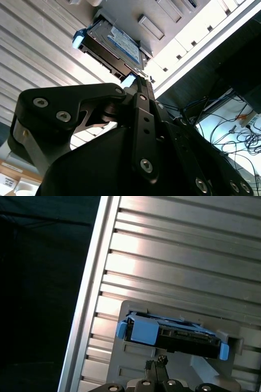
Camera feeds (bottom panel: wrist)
The disk at (173, 336) or the surface at (239, 204), farther from camera?
the surface at (239, 204)

what depth is the surface at (113, 278) at
Give it in meters.
about 0.368 metres

How far from the surface at (111, 297) is the disk at (173, 336)? Give it in meters.
about 0.184 metres

Estimate the distance between the camera and the surface at (260, 226). Give it in meters.
about 0.346 metres

Based on this photo, what's the distance between the surface at (113, 278) and the surface at (215, 286)? Give it in meters.
about 0.186 metres

how far is the surface at (82, 381) from the surface at (260, 226) in real life
Give it in meters.
about 0.432 metres

The surface at (130, 365): more than 0.8 metres from the lens or not? Answer yes or no.
no

